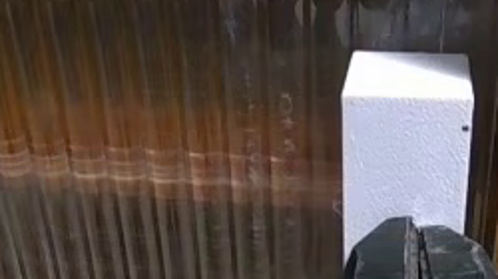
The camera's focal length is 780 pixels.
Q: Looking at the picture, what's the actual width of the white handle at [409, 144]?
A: 1.8 centimetres
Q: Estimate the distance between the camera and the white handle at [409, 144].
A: 10.9 centimetres
